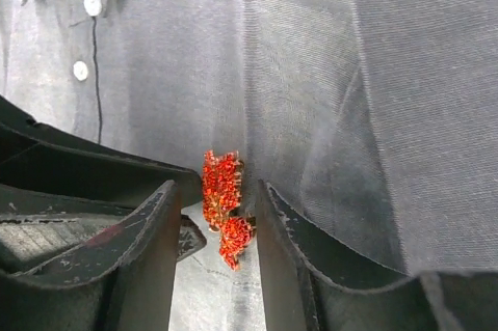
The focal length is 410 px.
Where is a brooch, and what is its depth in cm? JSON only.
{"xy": [221, 170], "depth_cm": 16.3}
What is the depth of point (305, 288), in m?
0.064
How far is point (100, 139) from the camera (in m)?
0.241
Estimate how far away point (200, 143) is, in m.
0.177
